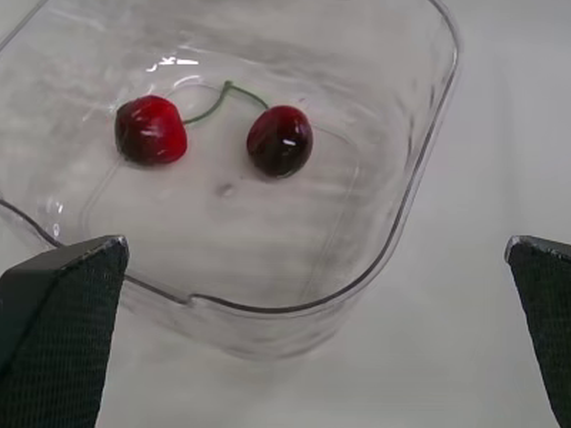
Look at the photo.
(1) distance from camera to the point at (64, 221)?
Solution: about 23.5 centimeters
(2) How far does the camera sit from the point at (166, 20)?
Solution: about 28.9 centimeters
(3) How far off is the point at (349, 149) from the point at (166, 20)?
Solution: about 11.7 centimeters
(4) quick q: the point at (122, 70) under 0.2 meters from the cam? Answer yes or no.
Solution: no
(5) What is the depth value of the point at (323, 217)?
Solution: about 25.0 centimeters
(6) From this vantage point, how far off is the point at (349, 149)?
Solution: about 26.9 centimeters
